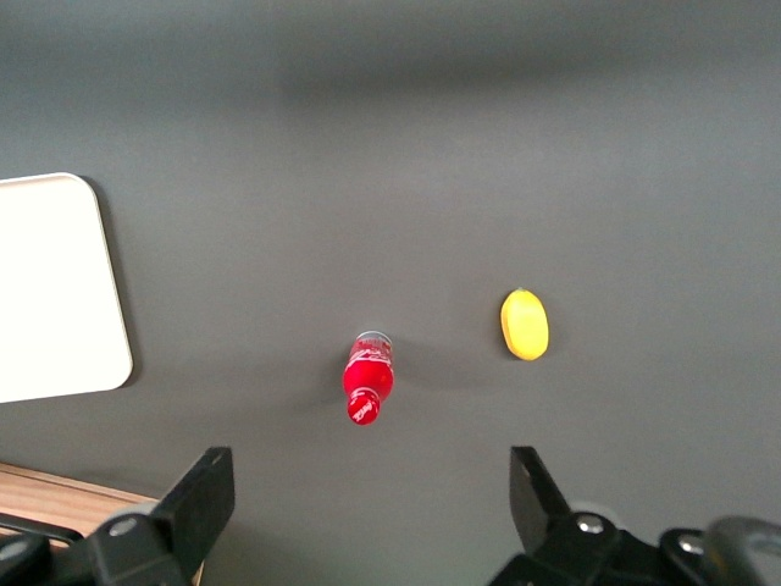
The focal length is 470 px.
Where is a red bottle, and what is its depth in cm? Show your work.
Location: (367, 379)
Edge pixels: (343, 377), (393, 377)
Size in pixels = 393 - 343 = 50 px
Actual size ≈ 5.1 cm
Depth = focal length · actual size / size in pixels = 470 · 5.1 / 50 = 47.9 cm
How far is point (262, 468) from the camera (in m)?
0.61
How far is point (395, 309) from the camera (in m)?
0.59
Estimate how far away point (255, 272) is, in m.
0.58
